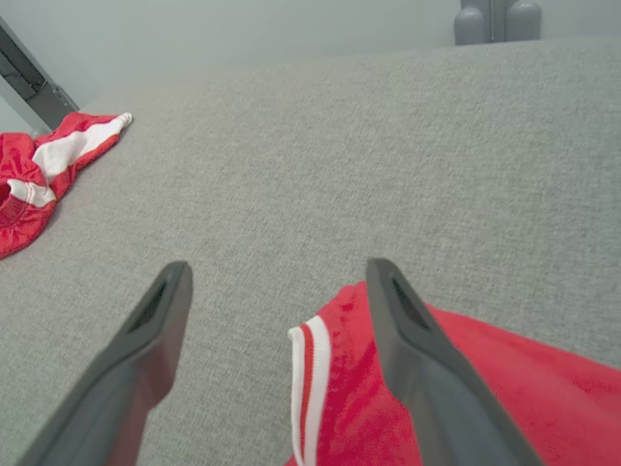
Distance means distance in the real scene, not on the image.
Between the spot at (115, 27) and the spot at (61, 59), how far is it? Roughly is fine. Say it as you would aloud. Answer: Nine inches
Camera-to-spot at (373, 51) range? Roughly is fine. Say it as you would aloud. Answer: Twenty-eight inches
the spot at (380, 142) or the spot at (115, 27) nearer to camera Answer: The spot at (380, 142)
